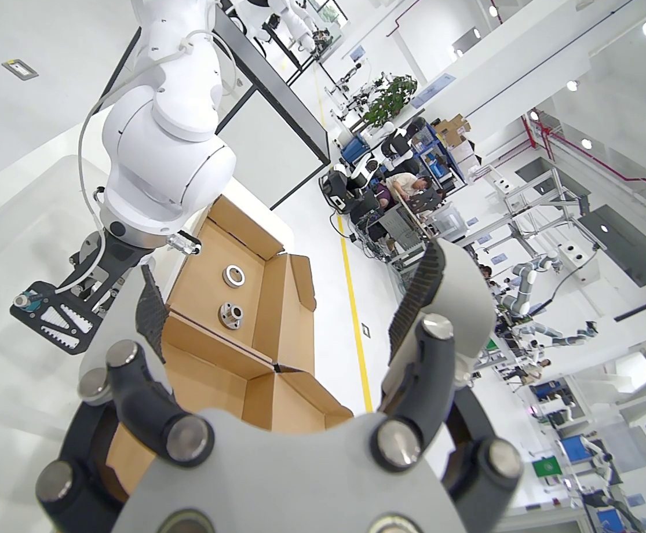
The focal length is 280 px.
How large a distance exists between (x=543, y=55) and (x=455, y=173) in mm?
2014

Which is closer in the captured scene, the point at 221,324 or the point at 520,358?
the point at 221,324

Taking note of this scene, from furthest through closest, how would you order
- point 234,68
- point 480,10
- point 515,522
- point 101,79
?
1. point 480,10
2. point 515,522
3. point 101,79
4. point 234,68

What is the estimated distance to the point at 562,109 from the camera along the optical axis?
5422 millimetres

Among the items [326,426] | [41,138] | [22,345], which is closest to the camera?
[22,345]

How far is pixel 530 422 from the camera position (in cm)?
608.6

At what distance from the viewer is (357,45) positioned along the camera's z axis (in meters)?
5.941

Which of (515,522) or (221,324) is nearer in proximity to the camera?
(221,324)

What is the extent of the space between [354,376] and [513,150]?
7.056m

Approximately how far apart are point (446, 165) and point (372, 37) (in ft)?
11.980

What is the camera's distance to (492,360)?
4.389m

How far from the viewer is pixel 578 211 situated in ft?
13.268

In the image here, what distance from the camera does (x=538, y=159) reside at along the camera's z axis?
632.0cm

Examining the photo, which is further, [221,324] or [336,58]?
[336,58]

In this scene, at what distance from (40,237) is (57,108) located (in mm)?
1742

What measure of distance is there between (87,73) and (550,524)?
4.572m

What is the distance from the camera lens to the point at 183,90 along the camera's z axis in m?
0.209

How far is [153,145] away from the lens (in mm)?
213

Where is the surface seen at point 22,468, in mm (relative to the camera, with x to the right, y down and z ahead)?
(-290, 199, 232)

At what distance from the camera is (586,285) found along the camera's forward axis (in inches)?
198.94

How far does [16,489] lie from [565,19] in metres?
6.103

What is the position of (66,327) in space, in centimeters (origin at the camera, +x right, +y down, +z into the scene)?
(-21.5, 5.2, 21.4)

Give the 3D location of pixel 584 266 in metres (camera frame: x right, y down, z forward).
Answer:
(4.499, 0.004, 4.933)
